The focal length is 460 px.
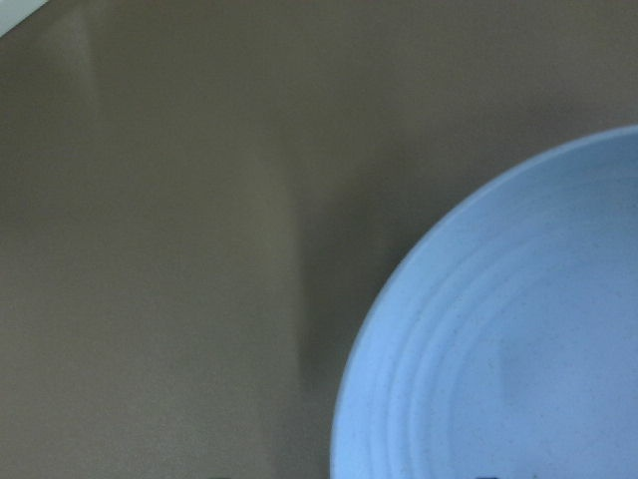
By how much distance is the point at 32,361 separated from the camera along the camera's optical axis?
0.192m

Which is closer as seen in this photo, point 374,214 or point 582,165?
point 582,165

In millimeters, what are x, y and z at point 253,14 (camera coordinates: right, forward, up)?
(-25, 180, 89)

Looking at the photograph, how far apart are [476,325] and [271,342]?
0.080 metres

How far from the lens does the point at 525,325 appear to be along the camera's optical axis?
17.6 centimetres

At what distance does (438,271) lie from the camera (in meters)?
0.166

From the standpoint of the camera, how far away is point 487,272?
0.172 meters

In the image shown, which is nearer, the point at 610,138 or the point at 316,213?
the point at 610,138

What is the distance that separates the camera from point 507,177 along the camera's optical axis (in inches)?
5.86

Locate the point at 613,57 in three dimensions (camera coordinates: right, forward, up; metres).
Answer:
(0.112, 0.174, 0.070)

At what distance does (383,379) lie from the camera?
0.171 m

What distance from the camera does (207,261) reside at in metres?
0.187

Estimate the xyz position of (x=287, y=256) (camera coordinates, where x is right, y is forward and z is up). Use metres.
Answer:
(-0.013, 0.185, -0.006)

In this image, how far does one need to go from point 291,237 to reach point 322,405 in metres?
0.070

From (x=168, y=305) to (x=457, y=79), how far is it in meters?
0.145

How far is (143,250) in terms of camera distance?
18.8 centimetres

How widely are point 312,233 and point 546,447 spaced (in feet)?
0.403

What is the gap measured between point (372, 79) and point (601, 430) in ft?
0.530

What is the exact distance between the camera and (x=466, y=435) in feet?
0.589

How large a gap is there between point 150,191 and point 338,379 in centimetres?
10.7

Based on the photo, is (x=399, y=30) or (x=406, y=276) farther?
(x=399, y=30)
